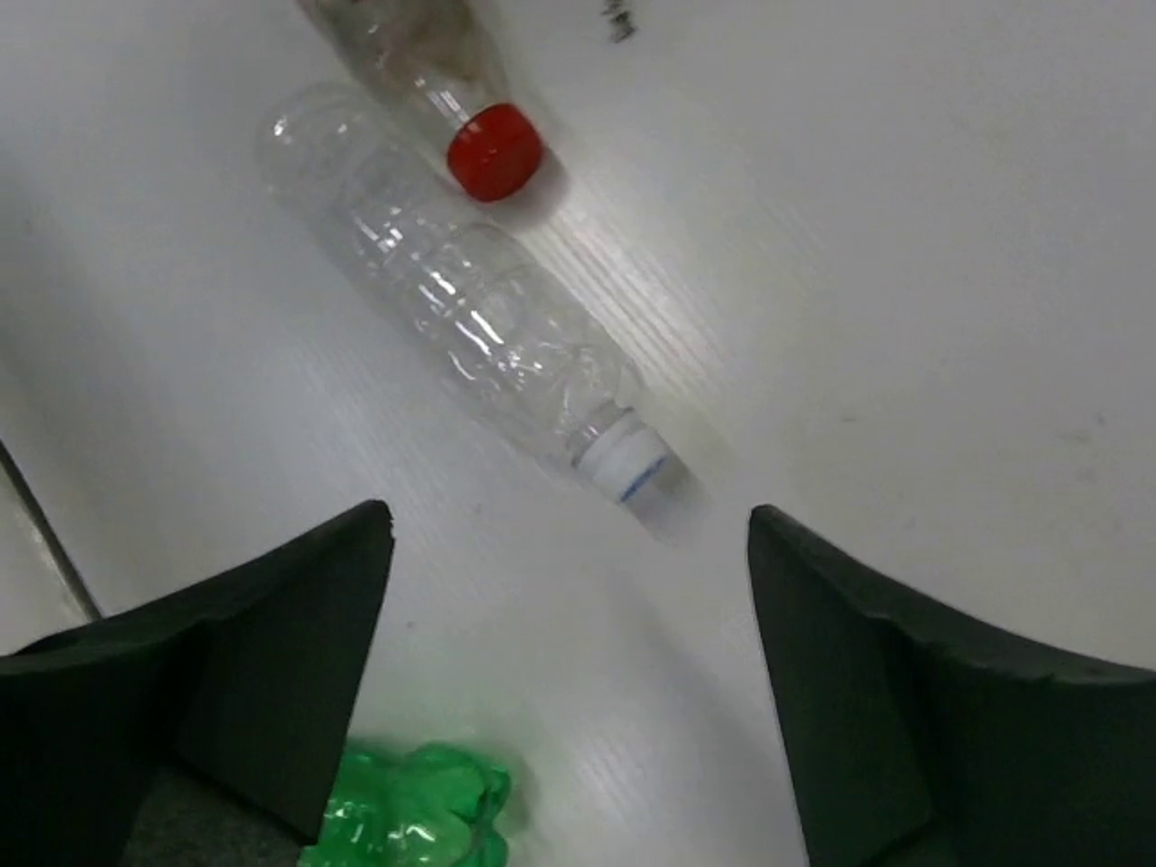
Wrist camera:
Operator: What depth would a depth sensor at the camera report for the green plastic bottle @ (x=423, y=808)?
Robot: 27.8 cm
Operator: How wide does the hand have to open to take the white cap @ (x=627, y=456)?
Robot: 2.9 cm
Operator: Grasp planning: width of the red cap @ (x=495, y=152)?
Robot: 3.8 cm
